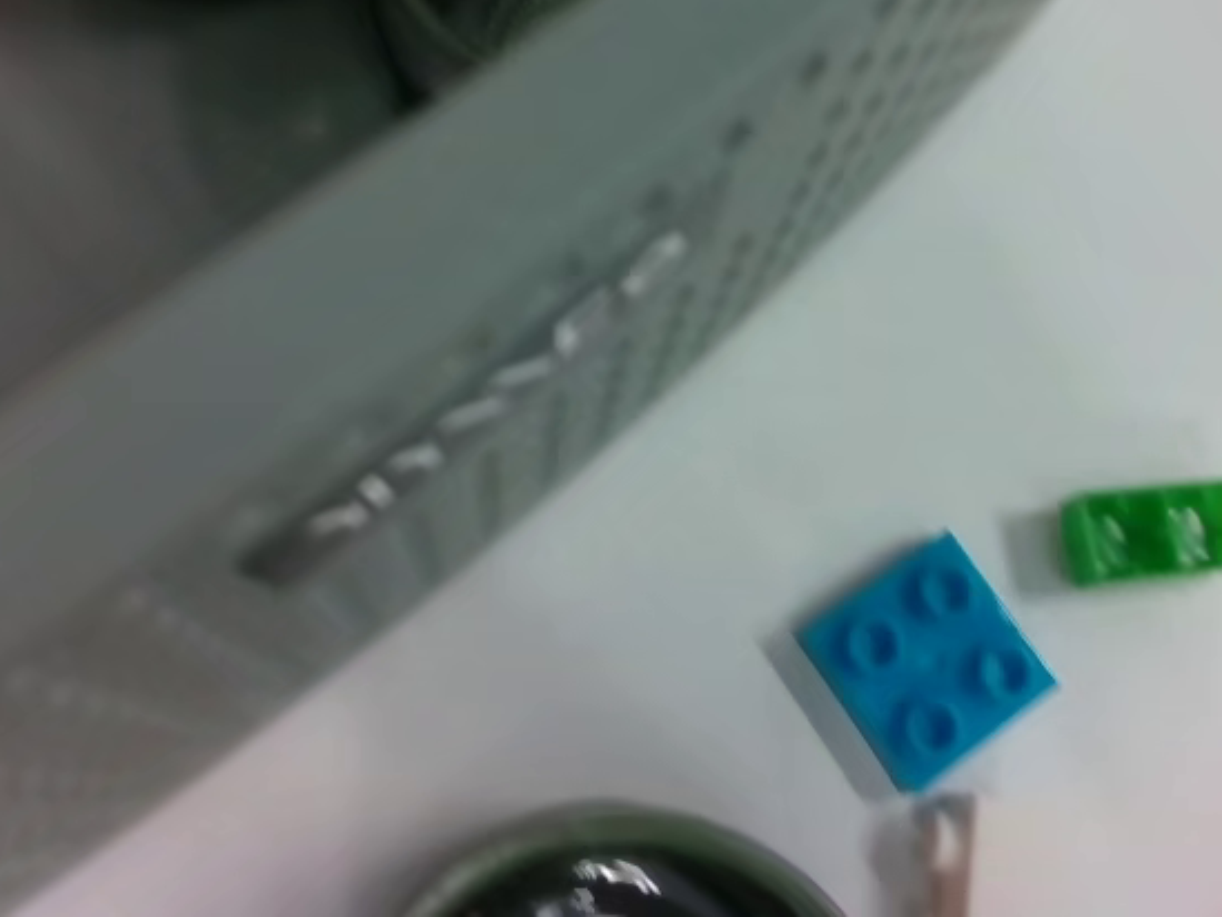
> Please determine how far apart the green block located at (1165, 530) and the blue block located at (924, 657) are. In centimetres, please. Answer in JSON.
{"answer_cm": 5.0}
> Confirm or deny: the blue block located at (924, 657) is wider than 2cm. Answer in JSON.
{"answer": true}
> What's the depth of the green block located at (1165, 530) in this frame? In centimetres, please. Answer in JSON.
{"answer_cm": 24.0}
